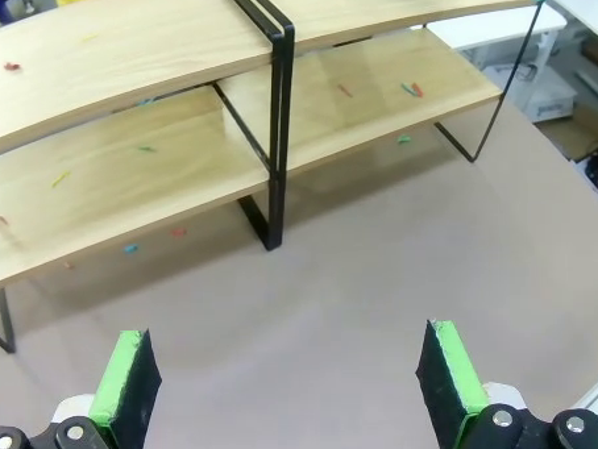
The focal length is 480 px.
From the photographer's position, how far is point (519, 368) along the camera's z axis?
0.614m

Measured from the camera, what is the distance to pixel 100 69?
15.14 inches

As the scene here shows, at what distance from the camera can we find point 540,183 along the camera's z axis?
0.813 meters

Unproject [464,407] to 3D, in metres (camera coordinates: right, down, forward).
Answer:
(0.037, 0.041, 0.098)

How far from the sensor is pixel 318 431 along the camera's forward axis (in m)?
0.553

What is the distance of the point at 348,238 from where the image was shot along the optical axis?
0.714 m

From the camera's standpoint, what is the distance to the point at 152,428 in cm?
53.6

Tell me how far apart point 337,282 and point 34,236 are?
1.329 feet

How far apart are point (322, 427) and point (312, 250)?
0.255m

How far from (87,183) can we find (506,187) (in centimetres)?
67.7

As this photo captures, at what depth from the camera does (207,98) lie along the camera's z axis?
0.637 metres

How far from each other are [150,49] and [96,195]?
0.677 ft

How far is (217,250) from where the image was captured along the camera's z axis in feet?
2.249

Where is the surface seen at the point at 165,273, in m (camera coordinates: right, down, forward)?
(-0.189, 0.070, 0.657)

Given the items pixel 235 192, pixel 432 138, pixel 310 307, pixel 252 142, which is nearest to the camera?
pixel 235 192

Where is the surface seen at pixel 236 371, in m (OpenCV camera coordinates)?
(-0.078, 0.188, 0.588)

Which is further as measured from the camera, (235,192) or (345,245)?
(345,245)

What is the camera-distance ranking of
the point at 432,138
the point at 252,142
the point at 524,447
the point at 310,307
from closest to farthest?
the point at 524,447
the point at 252,142
the point at 310,307
the point at 432,138

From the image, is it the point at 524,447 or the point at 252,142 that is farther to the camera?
the point at 252,142

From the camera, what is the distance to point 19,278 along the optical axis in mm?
465

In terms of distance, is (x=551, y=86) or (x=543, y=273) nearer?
(x=543, y=273)

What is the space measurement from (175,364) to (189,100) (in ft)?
1.159

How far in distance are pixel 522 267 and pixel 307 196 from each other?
1.196 feet
